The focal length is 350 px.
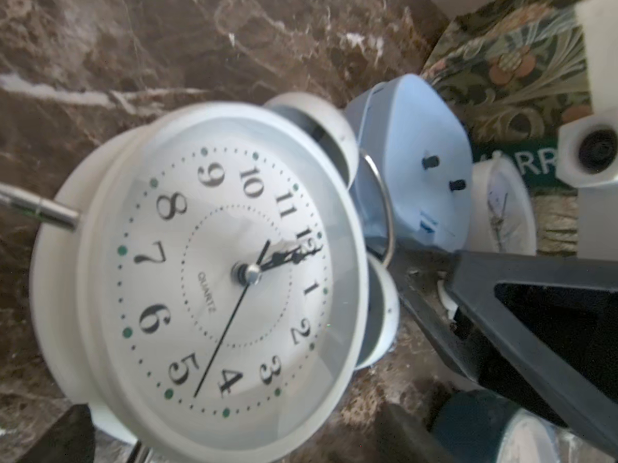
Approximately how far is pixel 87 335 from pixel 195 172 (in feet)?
0.166

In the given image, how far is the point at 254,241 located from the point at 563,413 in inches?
4.93

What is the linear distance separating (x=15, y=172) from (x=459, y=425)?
27.7 centimetres

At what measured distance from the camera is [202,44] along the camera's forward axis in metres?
0.160

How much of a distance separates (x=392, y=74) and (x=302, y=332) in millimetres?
218

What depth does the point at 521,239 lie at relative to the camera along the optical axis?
0.987 feet

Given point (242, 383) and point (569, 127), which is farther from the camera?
point (569, 127)

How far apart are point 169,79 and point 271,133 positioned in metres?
0.068

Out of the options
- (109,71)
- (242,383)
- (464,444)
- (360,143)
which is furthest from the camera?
(464,444)

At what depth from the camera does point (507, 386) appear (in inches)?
7.71

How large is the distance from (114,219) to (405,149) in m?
0.159

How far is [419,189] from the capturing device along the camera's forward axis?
206 millimetres

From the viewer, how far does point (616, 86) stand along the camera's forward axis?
249 millimetres

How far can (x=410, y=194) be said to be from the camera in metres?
0.199

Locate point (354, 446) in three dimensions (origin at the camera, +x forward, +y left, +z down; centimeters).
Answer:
(20.3, -2.3, 11.2)

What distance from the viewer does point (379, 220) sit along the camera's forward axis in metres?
0.182

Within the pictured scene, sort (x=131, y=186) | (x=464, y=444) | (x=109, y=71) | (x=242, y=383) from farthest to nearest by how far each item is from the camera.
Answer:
(x=464, y=444) → (x=109, y=71) → (x=242, y=383) → (x=131, y=186)

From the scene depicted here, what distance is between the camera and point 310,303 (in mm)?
126

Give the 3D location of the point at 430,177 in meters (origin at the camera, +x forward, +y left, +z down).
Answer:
(0.214, -0.065, -0.029)

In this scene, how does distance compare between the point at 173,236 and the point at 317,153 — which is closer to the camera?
the point at 173,236

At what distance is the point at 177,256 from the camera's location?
3.73 inches

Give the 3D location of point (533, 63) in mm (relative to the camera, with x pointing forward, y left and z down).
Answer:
(264, -142, -104)

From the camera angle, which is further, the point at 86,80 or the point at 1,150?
the point at 86,80
